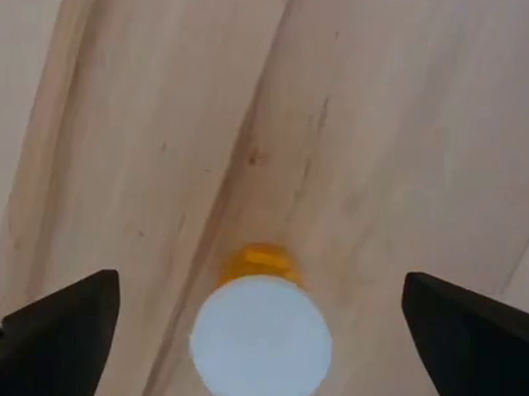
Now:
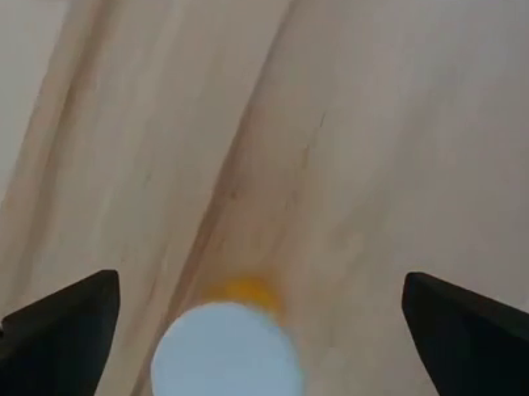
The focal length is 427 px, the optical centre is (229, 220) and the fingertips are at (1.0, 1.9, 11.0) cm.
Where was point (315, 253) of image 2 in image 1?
[331, 220]
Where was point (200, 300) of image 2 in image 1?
[220, 268]
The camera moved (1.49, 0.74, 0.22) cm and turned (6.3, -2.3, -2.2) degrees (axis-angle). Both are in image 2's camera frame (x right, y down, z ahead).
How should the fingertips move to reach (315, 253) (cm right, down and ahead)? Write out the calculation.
Match in image 1: (331, 220)
Lens distortion: small
Without the rotation = (331, 220) rotated by (-6.3, 2.3, 2.2) degrees = (349, 272)
Disparity in x = 349 − 315 = 34 px
Pixels from centre = 349 − 229 = 120 px
Depth = (focal length × move right − pixels from centre × move ahead) ÷ disparity = (427 × 1.49 − 120 × 0.22) ÷ 34 = (636.23 − 26.4) ÷ 34 = 609.83 ÷ 34 = 17.9 cm
Right of the camera = (x − centre x) × depth ÷ focal length = (315 − 229) × 17.9 ÷ 427 = 3.6 cm
Down from the camera = (y − centre y) × depth ÷ focal length = (253 − 220) × 17.9 ÷ 427 = 1.4 cm
Offset = (right, down, depth) − fingertips = (3.6, 1.4, 17.9) − (1.0, 1.9, 11.0) = (2.6, -0.5, 6.9) cm
If I closed now, would that point be between the fingertips? no
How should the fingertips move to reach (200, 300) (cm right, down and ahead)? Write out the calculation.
Match in image 1: (220, 268)
Lens distortion: small
Without the rotation = (220, 268) rotated by (-6.3, 2.3, 2.2) degrees = (234, 316)
Disparity in x = 234 − 200 = 34 px
Pixels from centre = 234 − 229 = 5 px
Depth = (focal length × move right − pixels from centre × move ahead) ÷ disparity = (427 × 1.49 − 5 × 0.22) ÷ 34 = (636.23 − 1.1) ÷ 34 = 635.13 ÷ 34 = 18.7 cm
Right of the camera = (x − centre x) × depth ÷ focal length = (200 − 229) × 18.7 ÷ 427 = -1.3 cm
Down from the camera = (y − centre y) × depth ÷ focal length = (300 − 220) × 18.7 ÷ 427 = 3.5 cm
Offset = (right, down, depth) − fingertips = (-1.3, 3.5, 18.7) − (1.0, 1.9, 11.0) = (-2.3, 1.6, 7.7) cm
If I closed now, would that point be between the fingertips? no
